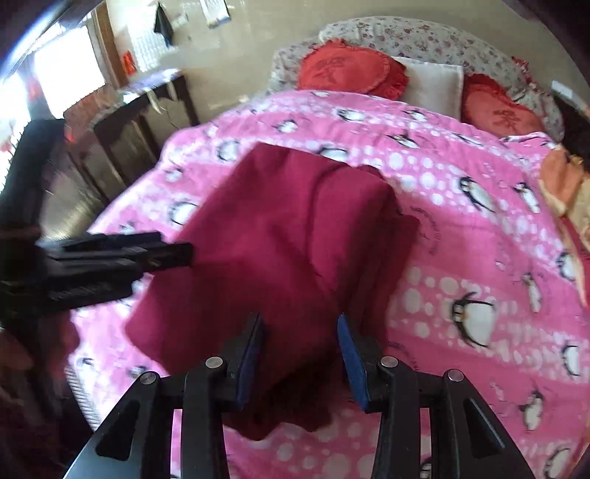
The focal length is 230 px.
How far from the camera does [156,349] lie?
0.416 ft

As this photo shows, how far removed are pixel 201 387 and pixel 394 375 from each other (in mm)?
65

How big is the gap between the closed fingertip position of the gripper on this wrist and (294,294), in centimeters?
1.8

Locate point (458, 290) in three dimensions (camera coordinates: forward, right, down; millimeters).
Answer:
(166, 146, 26)

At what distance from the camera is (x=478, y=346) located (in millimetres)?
139

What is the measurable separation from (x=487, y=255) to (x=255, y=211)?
229 millimetres

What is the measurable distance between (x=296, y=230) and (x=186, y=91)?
75.30 inches

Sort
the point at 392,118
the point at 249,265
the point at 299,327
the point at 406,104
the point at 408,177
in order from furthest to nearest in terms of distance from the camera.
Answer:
the point at 406,104 > the point at 392,118 > the point at 408,177 > the point at 249,265 > the point at 299,327

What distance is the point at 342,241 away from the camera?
0.470ft

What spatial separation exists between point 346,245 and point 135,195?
0.422 m

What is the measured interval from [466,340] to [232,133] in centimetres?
46.2

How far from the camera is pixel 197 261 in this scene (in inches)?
6.53

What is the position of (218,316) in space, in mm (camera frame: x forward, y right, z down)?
(134, -49, 34)

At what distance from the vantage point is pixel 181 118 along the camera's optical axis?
4.887ft

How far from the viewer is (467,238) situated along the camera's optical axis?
18.0 centimetres

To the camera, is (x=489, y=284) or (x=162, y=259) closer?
(x=162, y=259)

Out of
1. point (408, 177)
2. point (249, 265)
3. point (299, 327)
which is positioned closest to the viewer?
point (299, 327)

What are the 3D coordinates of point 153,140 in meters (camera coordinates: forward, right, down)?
(1.823, -1.538, -1.305)

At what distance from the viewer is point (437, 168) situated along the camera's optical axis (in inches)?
8.29

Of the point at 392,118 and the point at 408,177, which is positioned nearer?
the point at 408,177

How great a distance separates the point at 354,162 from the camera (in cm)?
26.0

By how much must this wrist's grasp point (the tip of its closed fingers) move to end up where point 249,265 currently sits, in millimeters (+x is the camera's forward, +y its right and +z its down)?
(25, -34, -34)

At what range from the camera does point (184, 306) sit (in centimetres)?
13.9

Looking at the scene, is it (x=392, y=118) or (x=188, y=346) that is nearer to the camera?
(x=188, y=346)

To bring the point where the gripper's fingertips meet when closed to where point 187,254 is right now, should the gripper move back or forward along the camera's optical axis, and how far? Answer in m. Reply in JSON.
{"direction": "forward", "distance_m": 0.021}

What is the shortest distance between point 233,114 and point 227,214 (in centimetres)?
55.2

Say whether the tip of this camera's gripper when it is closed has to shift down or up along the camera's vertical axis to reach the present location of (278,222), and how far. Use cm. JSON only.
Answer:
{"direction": "up", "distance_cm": 6.7}
